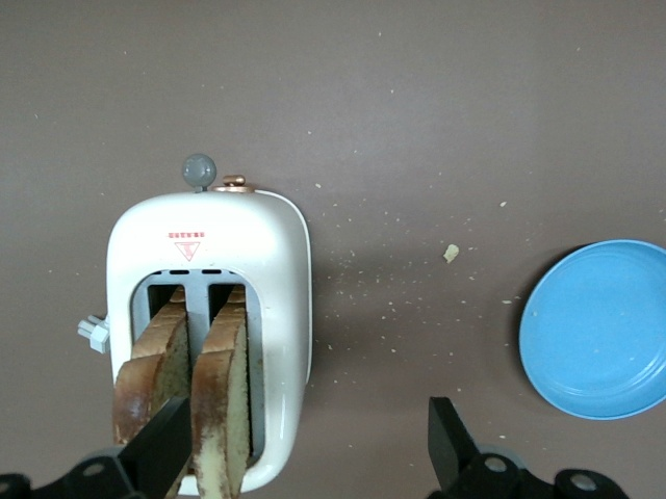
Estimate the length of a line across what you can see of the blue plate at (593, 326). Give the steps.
Physical size ≈ 19.2 cm
Edges: (592, 244), (592, 418)
Size in the image = 418 - 244 = 174 px
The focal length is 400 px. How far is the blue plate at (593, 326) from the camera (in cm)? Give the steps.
Depth = focal length · physical size / size in the image = 400 · 19.2 / 174 = 44.1 cm
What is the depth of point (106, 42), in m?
0.40
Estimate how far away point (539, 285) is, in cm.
41.0
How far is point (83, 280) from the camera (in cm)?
42.8
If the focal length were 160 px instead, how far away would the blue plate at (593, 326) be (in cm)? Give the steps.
Depth = focal length · physical size / size in the image = 160 · 19.2 / 174 = 17.7 cm
